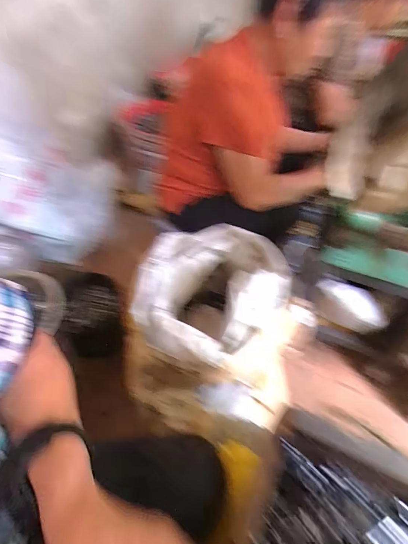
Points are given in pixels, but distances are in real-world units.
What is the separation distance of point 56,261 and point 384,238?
1176mm

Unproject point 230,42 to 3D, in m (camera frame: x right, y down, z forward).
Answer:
(0.072, -0.605, 0.807)

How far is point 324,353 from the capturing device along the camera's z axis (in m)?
1.006

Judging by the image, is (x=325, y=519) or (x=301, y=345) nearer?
(x=325, y=519)

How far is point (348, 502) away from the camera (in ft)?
1.013

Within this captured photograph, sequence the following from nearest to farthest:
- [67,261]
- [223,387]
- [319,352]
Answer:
1. [223,387]
2. [319,352]
3. [67,261]

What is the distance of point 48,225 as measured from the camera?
41.88 inches

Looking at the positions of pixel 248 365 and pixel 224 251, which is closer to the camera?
pixel 248 365

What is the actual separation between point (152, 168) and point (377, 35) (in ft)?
4.156

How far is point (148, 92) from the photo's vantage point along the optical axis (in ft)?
5.593

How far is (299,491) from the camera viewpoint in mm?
323

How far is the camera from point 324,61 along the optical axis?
0.854 m

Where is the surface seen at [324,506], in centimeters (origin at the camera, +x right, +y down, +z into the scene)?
(13.8, 26.9, 30.9)

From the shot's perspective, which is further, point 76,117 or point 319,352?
point 76,117

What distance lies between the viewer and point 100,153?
4.923 ft

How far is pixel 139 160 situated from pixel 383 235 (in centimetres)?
123.8

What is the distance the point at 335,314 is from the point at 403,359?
26.8cm

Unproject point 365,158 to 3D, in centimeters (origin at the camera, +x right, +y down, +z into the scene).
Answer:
(28.8, -20.1, 52.5)

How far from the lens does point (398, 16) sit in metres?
1.398

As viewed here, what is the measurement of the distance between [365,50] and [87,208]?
4.884ft

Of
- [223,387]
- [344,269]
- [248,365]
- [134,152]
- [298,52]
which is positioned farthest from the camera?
[134,152]

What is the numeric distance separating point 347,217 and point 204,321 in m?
0.459

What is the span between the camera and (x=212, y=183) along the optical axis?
2.885 feet
